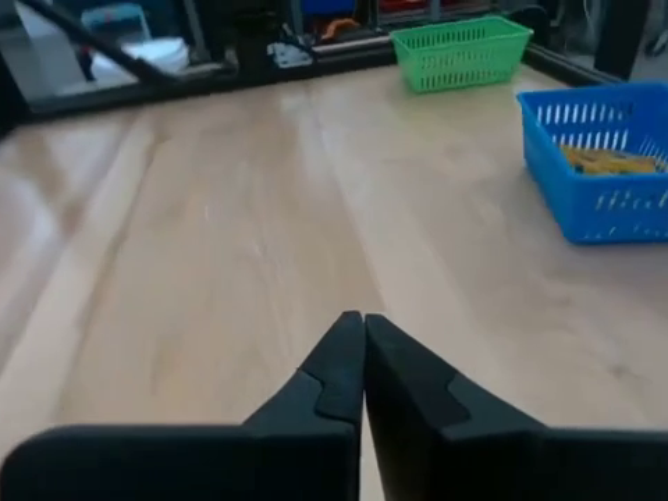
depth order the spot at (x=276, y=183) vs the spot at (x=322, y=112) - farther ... The spot at (x=322, y=112)
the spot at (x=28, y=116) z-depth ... 64 cm
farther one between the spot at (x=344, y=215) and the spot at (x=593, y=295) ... The spot at (x=344, y=215)
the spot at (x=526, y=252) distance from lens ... 30 cm
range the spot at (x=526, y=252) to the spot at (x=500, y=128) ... 20 cm
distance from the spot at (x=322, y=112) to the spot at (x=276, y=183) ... 18 cm
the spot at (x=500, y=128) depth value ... 46 cm
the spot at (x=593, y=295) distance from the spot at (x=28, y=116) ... 74 cm
